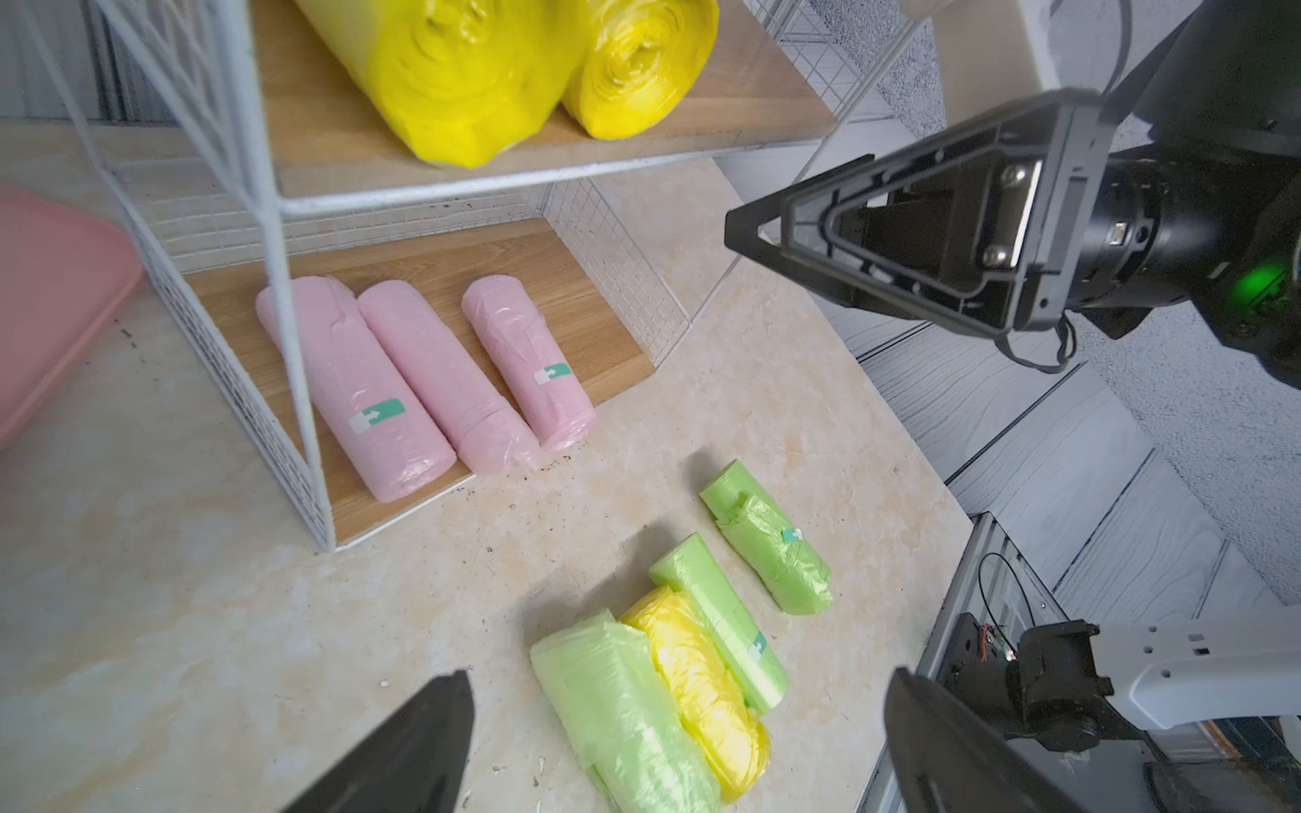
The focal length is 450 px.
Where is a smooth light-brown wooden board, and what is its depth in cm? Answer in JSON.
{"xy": [522, 249], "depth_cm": 43.0}
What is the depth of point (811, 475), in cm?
52.3
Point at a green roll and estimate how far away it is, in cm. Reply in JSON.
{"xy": [688, 571], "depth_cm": 34.2}
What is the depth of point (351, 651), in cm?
25.4
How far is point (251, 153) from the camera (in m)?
0.085
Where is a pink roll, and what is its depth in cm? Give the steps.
Position in the image: (503, 314)
Endpoints: (482, 278), (576, 441)
Size in pixels = sqrt((576 - 482)**2 + (441 - 278)**2) = 188 px
Real size ~ 13.3 cm
Depth = focal length * real size / size in pixels = 450 * 13.3 / 188 = 31.8 cm
